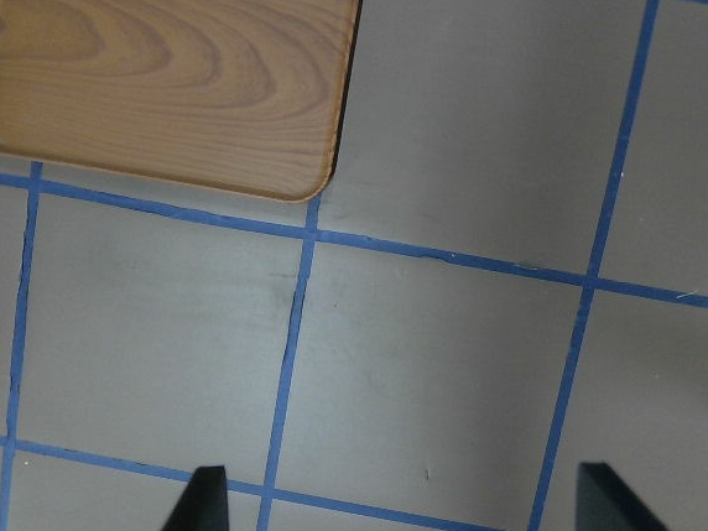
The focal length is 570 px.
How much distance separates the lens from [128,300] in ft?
1.651

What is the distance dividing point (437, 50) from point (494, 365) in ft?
0.885

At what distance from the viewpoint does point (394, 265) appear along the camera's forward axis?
0.490 meters

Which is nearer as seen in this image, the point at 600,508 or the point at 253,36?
the point at 600,508

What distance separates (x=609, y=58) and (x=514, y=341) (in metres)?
0.244

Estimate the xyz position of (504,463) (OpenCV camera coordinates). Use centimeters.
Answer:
(13.3, 17.6, 50.6)

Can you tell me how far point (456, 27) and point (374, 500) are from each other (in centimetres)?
41.3

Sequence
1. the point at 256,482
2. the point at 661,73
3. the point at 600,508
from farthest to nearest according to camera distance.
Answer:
the point at 256,482, the point at 661,73, the point at 600,508

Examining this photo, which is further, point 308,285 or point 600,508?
point 308,285

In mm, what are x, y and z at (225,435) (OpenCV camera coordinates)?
(-115, 152, 514)

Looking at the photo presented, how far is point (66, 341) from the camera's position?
20.08 inches

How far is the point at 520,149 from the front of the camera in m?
0.474

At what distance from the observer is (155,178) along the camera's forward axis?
1.597 feet

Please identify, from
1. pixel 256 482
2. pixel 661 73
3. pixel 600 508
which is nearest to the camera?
pixel 600 508

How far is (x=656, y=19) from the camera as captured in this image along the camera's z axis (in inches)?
18.00

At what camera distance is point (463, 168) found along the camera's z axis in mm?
478

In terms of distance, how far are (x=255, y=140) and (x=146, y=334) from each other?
0.196 metres

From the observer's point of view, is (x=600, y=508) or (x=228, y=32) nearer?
(x=600, y=508)

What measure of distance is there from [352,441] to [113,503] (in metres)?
0.230

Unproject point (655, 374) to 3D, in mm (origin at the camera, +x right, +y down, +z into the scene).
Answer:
(259, 94, 491)

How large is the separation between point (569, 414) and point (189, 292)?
0.348 metres

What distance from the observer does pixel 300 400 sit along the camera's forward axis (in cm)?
50.7

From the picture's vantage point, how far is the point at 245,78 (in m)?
0.474
